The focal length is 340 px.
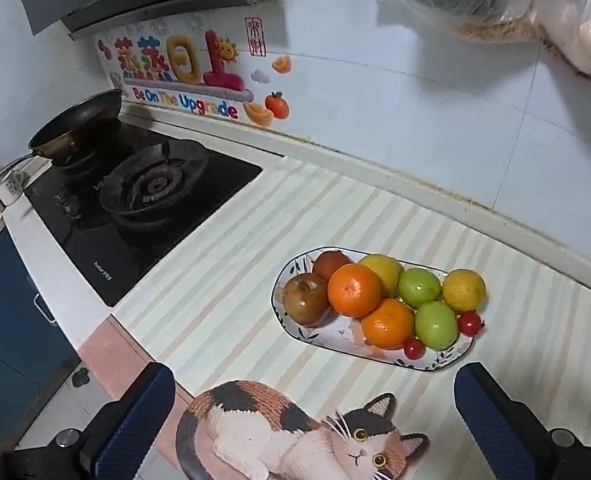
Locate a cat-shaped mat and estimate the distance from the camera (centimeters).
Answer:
(299, 438), 35.2 centimeters

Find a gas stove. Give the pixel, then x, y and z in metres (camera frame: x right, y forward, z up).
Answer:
[143,204], at (-0.301, 0.632, 0.074)

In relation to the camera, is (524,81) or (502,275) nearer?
(524,81)

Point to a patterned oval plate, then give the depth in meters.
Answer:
[422,367], 0.369 meters

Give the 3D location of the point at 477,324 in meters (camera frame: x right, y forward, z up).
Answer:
(0.224, 0.373, -0.102)

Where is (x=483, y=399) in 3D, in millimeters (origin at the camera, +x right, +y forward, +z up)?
(56, 83, -47)

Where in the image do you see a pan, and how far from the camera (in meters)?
[79,128], 0.692 meters

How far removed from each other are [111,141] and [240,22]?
521 mm

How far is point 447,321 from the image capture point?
374 millimetres

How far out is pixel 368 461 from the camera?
12.74 inches

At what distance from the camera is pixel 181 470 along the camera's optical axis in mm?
332

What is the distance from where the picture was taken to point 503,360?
0.378m

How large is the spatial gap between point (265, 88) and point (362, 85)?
0.711 ft

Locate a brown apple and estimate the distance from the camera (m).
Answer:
(306,297), 0.411 m

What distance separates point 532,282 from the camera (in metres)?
0.450

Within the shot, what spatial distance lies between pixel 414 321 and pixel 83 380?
4.755 ft

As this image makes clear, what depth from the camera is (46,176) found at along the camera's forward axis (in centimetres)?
85.4

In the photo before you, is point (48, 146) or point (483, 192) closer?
point (483, 192)

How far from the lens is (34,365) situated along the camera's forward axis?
3.387ft

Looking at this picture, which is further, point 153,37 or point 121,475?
point 153,37

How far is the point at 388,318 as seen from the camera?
0.385 meters

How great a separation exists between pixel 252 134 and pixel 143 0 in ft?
1.309
